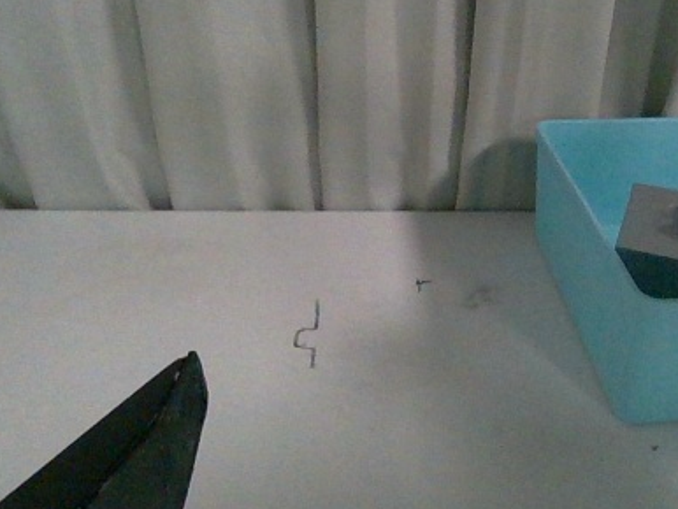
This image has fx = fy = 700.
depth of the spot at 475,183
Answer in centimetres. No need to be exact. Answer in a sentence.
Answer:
The distance from the camera to the spot at 475,183 is 61cm.
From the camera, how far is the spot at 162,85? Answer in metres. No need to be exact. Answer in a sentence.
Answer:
The distance from the camera to the spot at 162,85 is 0.57m.
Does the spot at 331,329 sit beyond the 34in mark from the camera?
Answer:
no
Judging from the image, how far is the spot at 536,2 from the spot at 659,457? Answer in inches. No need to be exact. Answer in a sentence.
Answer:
The straight-line distance between the spot at 536,2 and the spot at 659,457 is 13in.
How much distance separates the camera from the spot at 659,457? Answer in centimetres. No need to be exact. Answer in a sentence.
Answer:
The spot at 659,457 lies at roughly 40cm from the camera.
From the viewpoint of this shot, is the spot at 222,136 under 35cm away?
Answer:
no
